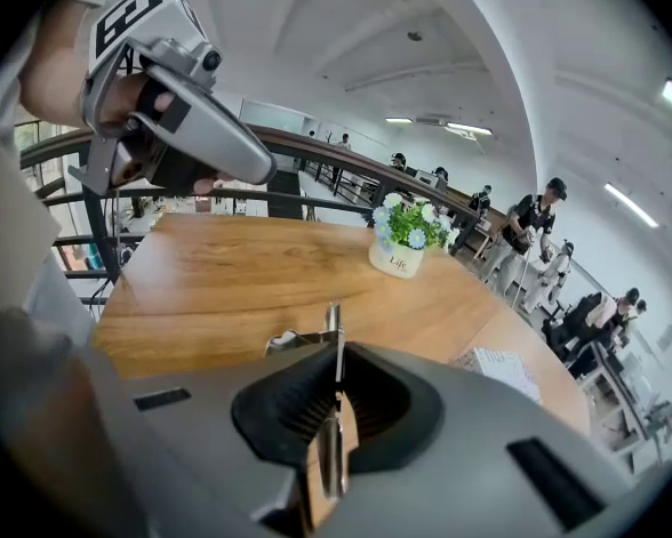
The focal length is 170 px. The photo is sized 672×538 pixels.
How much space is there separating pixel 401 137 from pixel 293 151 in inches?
240.03

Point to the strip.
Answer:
(334, 319)

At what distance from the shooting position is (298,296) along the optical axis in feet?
0.86

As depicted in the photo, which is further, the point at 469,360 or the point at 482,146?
the point at 482,146

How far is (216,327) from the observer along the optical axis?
18.0 centimetres

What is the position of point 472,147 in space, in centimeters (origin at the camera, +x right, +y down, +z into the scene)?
(389.2, -343.1, 341.0)

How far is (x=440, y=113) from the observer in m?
3.24

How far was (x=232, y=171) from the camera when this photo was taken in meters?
0.09

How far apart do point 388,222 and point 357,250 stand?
0.13 meters

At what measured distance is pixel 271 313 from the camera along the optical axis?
0.22 m

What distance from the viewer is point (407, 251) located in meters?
0.35

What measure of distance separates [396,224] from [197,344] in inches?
14.12

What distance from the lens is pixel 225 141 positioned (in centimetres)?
7.5

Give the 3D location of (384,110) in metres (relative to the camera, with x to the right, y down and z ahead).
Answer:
(1.514, -5.043, 4.091)

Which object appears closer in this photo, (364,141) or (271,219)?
(271,219)

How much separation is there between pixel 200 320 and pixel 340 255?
29.5 centimetres

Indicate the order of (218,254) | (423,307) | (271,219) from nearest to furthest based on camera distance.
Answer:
(218,254) < (423,307) < (271,219)

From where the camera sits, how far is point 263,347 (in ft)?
0.60
